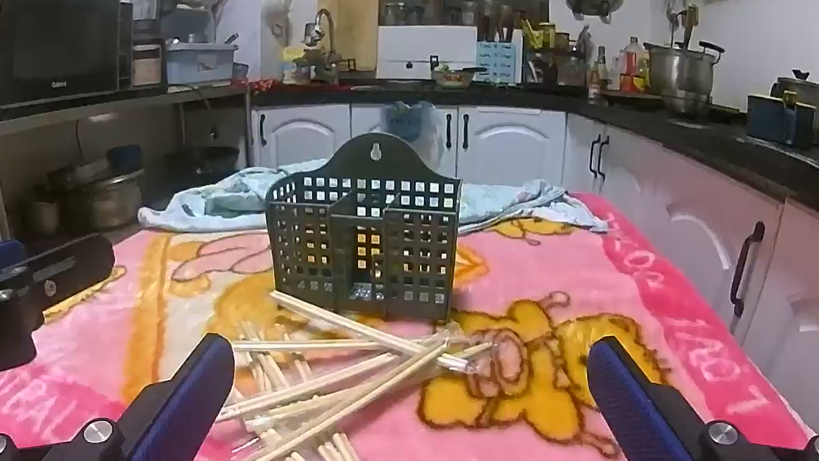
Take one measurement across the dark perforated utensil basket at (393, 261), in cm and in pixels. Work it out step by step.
Physical size ≈ 17.6 cm
Opposite edges: (266, 215), (457, 232)
Apparent size = √((457 - 266)² + (232 - 215)²) = 192 px
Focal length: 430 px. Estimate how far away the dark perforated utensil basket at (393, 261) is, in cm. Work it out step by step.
Depth = focal length × physical size / apparent size = 430 × 17.6 / 192 = 39.4 cm
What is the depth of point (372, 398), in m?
0.272
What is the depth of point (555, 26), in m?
1.904
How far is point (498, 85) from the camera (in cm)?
185.9
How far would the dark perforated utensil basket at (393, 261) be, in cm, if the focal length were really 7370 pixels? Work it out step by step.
Depth = focal length × physical size / apparent size = 7370 × 17.6 / 192 = 675.6 cm
